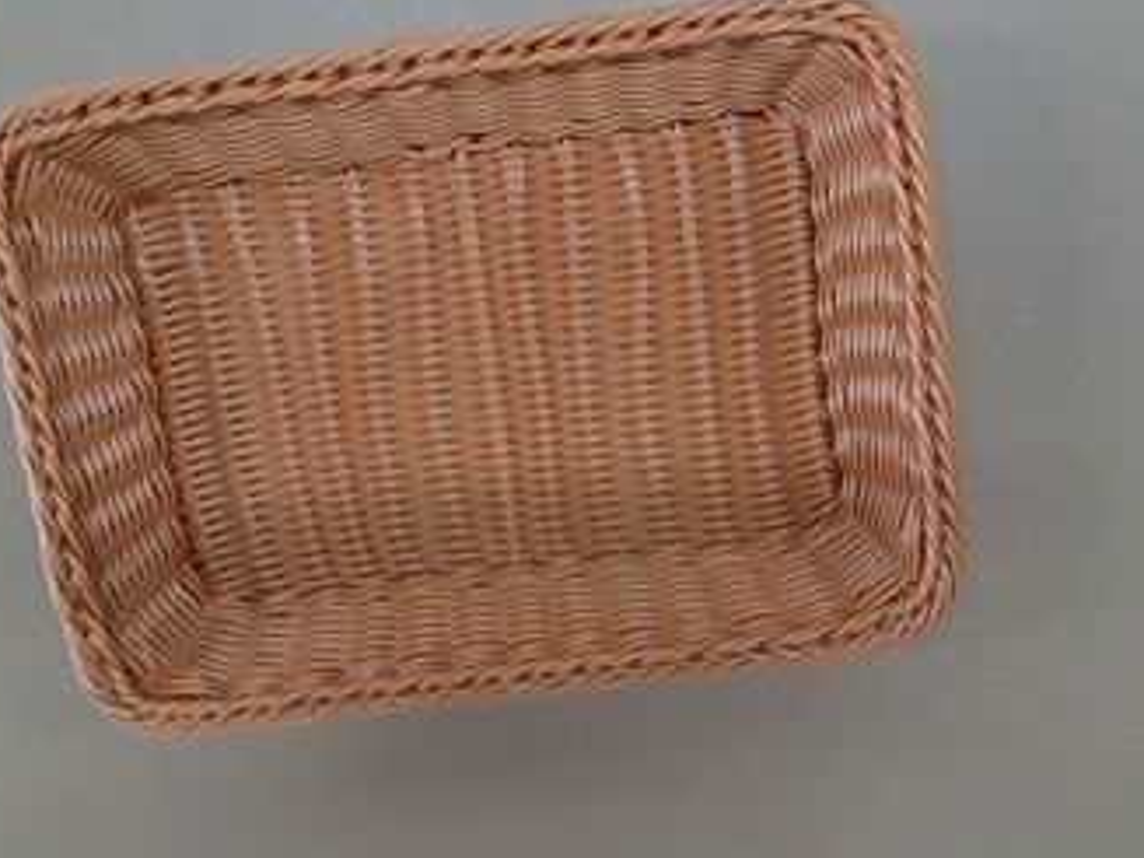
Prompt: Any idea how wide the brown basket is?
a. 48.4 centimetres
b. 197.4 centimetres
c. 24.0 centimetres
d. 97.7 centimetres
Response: c.

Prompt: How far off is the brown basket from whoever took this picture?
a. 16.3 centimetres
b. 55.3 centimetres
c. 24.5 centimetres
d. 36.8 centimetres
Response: b.

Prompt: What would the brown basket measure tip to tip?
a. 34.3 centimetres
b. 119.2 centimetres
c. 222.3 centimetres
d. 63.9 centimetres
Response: a.

